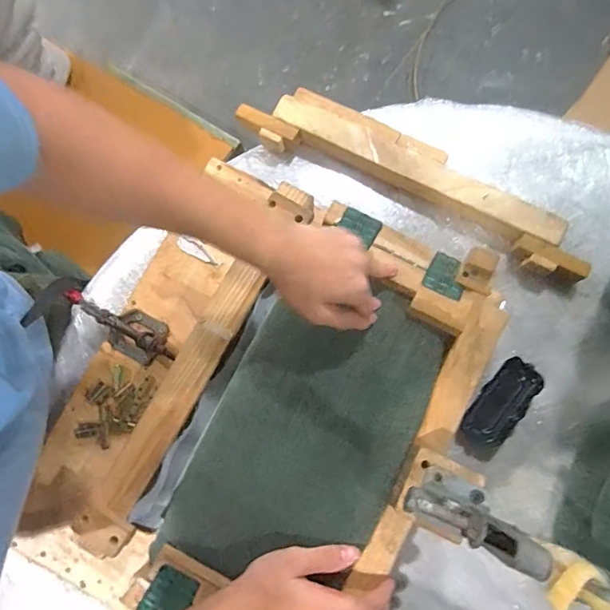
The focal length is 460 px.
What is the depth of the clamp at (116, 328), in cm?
57.3
